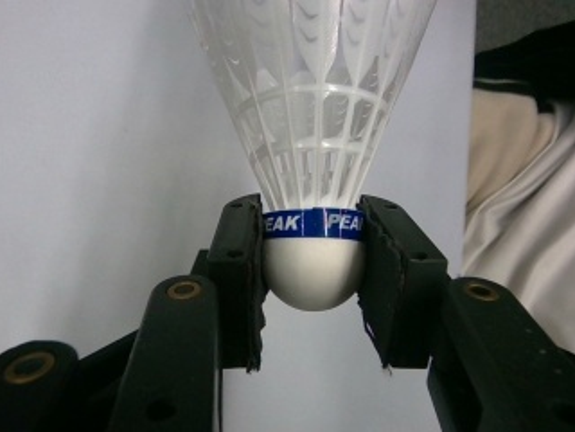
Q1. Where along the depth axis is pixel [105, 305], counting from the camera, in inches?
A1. 8.6

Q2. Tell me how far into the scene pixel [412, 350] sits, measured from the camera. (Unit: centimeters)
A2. 8.1

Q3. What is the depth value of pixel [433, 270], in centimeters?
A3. 7.5

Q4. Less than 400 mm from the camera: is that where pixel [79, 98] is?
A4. yep

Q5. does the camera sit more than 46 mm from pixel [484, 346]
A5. yep

